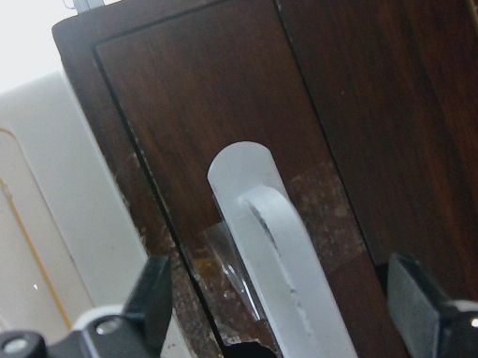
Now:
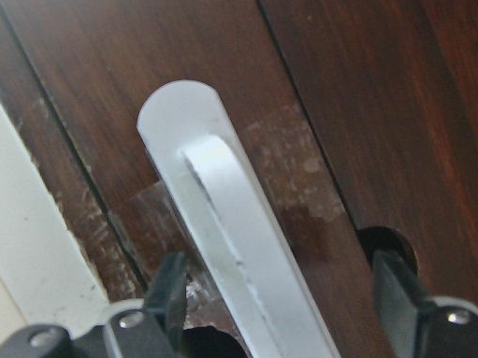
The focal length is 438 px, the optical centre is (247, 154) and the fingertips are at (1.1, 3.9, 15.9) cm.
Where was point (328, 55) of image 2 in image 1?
[356, 123]
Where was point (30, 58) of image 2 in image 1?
[128, 121]
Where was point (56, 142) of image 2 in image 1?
[144, 188]
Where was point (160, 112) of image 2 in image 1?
[226, 166]
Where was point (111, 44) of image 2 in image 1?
[190, 111]
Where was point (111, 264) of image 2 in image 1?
[179, 288]
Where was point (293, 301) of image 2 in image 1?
[332, 321]
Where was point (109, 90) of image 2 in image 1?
[187, 147]
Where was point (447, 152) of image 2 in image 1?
[449, 204]
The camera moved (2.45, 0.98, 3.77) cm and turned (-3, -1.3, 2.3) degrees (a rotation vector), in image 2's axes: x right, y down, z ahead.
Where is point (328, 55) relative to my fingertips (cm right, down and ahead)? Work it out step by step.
In image 1: (356, 123)
Lens distortion: small
Corrected for the turn = (356, 123) rotated by (3, 1.3, -2.3) degrees = (365, 95)
Parallax in y = 95 - 55 = 40 px
Pixels from centre = 95 - 154 = -59 px
Depth = (focal length * move down - pixels from centre * move ahead) / parallax = (438 * 0.98 - (-59) * 3.77) / 40 = (429.24 - (-222.43)) / 40 = 651.67 / 40 = 16.3 cm
Right of the camera = (x - centre x) * depth / focal length = (328 - 247) * 16.3 / 438 = 3.0 cm
Down from the camera = (y - centre y) * depth / focal length = (55 - 154) * 16.3 / 438 = -3.7 cm
From the fingertips = (right, down, depth) - fingertips = (3.0, -3.7, 16.3) - (1.1, 3.9, 15.9) = (1.9, -7.6, 0.4) cm
Between the fingers? no
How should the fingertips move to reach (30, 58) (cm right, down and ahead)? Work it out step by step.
In image 1: (128, 121)
Lens distortion: small
Corrected for the turn = (128, 121) rotated by (3, 1.3, -2.3) degrees = (136, 103)
Parallax in x = 136 - 30 = 106 px
Pixels from centre = 136 - 247 = -111 px
Depth = (focal length * move right - pixels from centre * move ahead) / parallax = (438 * 2.45 - (-111) * 3.77) / 106 = (1073.1 - (-418.47)) / 106 = 1491.57 / 106 = 14.1 cm
Right of the camera = (x - centre x) * depth / focal length = (30 - 247) * 14.1 / 438 = -7.0 cm
Down from the camera = (y - centre y) * depth / focal length = (58 - 154) * 14.1 / 438 = -3.1 cm
From the fingertips = (right, down, depth) - fingertips = (-7.0, -3.1, 14.1) - (1.1, 3.9, 15.9) = (-8.1, -7.0, -1.8) cm
Between the fingers? no
